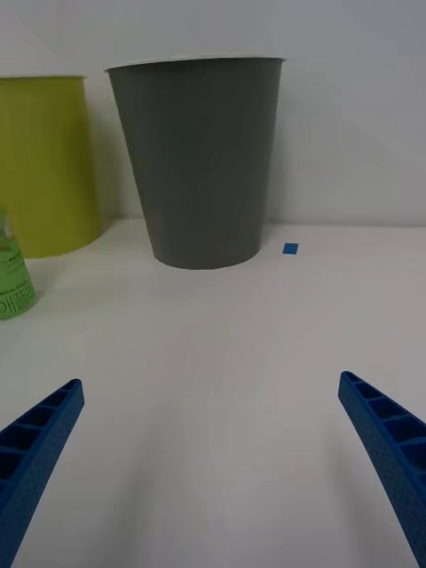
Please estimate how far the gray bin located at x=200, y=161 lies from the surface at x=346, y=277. 215 mm.
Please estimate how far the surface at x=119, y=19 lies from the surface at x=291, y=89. 264 mm.
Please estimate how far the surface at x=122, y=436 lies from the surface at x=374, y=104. 512 mm.
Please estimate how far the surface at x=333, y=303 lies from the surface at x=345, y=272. 75 mm.
